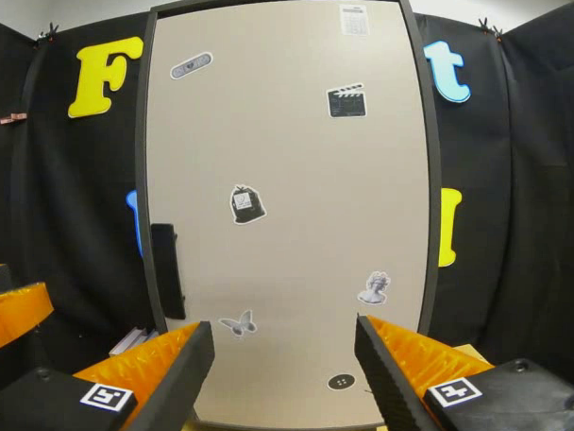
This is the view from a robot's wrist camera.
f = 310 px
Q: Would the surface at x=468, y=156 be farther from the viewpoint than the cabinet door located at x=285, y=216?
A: yes
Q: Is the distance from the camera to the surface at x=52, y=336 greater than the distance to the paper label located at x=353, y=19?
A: yes
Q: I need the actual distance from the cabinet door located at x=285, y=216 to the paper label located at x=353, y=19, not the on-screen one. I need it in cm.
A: ~30.7 centimeters
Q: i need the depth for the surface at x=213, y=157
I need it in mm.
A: ~352 millimeters
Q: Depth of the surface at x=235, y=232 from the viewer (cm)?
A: ~36.3 centimeters
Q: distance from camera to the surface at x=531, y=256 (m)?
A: ~0.842 meters
